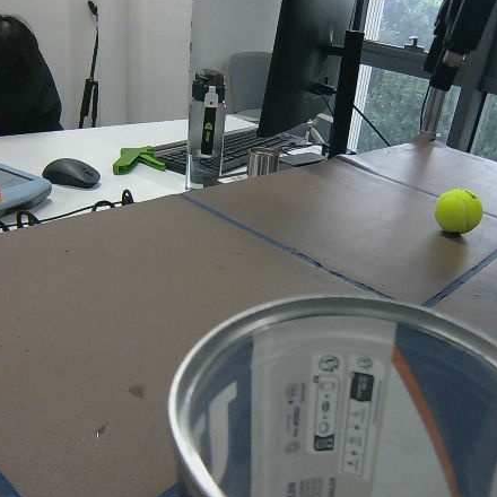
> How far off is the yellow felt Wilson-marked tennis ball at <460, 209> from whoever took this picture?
It's roughly 74.8 centimetres from the lens.
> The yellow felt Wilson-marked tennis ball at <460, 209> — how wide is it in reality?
roughly 6.6 centimetres
